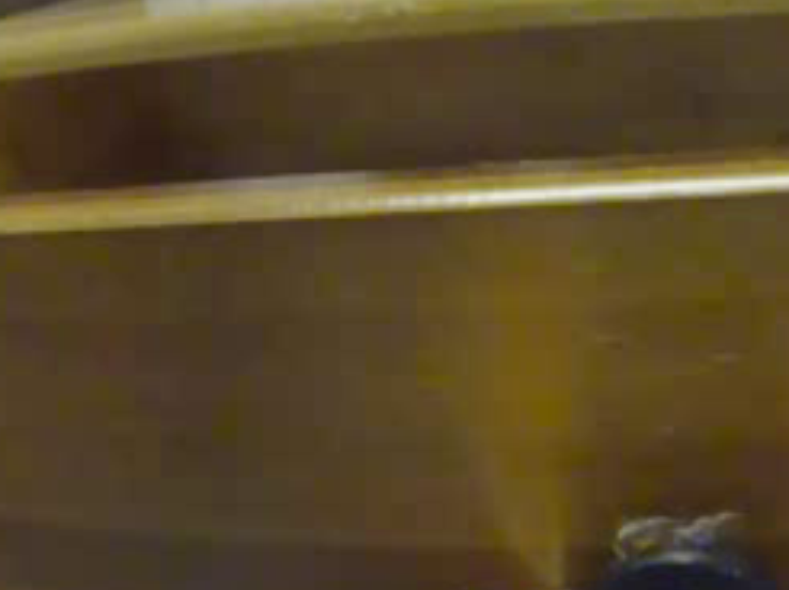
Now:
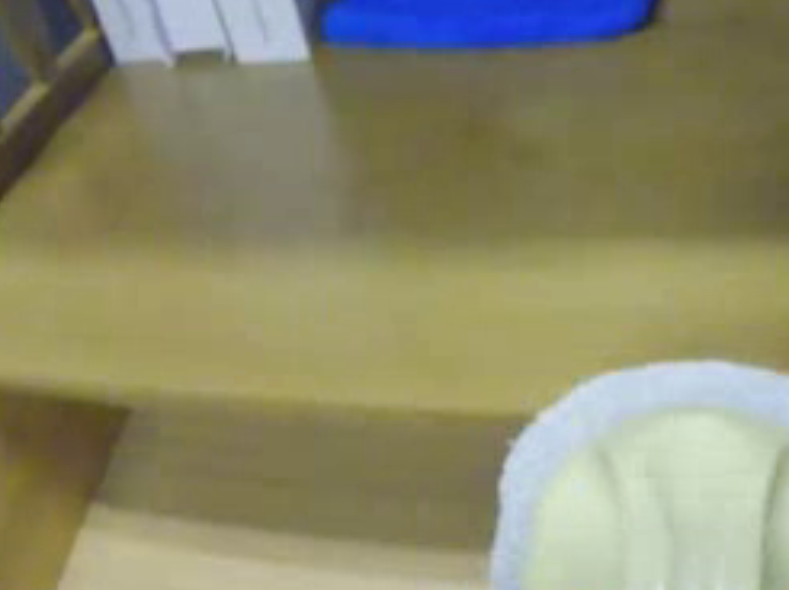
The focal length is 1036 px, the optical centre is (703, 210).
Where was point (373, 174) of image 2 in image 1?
out of view
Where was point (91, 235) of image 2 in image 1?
[96, 12]
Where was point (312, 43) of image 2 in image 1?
out of view
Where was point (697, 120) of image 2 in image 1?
out of view
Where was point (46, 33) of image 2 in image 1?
out of view
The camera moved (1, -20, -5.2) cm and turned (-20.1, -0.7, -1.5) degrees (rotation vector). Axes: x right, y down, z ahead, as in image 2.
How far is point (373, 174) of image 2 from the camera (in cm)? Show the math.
Same point in image 1: out of view, so can't triangulate
Depth ≈ 34.1 cm
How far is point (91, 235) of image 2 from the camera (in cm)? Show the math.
Same point in image 1: (96, 12)
Lens distortion: too large to triangulate
Depth ≈ 32.1 cm
